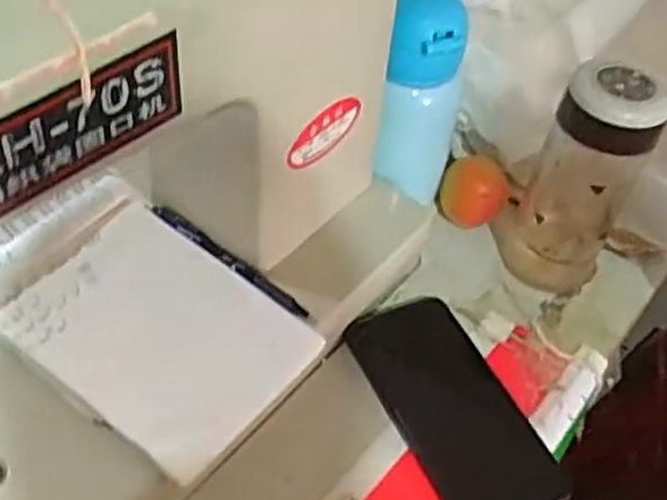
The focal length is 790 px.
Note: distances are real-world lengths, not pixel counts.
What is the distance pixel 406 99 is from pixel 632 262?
21.7cm

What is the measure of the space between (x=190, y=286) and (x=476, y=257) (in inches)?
9.38

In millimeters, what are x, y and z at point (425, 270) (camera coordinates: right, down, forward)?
(70, 16, 607)

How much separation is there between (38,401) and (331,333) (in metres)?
0.191

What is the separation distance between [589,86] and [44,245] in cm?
35.7

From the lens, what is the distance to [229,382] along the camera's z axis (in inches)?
18.06

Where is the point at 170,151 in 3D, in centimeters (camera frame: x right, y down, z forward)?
(-10.7, -6.5, 51.4)

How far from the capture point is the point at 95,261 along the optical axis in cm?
50.5

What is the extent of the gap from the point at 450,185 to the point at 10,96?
409 millimetres

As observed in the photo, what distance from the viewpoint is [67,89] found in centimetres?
30.7

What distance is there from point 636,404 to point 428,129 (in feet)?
2.133

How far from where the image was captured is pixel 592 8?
25.81 inches

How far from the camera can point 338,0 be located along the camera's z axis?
435mm

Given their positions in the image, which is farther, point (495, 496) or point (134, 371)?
point (495, 496)

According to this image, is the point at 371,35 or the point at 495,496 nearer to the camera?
the point at 371,35

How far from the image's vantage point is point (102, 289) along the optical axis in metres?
0.491

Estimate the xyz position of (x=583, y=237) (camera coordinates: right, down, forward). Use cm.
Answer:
(17.7, -0.9, 57.1)

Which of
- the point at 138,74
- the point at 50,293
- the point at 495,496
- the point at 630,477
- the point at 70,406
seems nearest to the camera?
the point at 138,74

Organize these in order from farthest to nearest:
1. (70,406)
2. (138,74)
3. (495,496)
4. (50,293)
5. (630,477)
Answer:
(630,477) > (495,496) > (50,293) > (70,406) > (138,74)

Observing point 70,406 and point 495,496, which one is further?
point 495,496

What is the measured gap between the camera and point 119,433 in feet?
1.398

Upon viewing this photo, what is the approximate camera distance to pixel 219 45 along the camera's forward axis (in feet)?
1.235

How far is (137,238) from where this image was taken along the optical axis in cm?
51.9
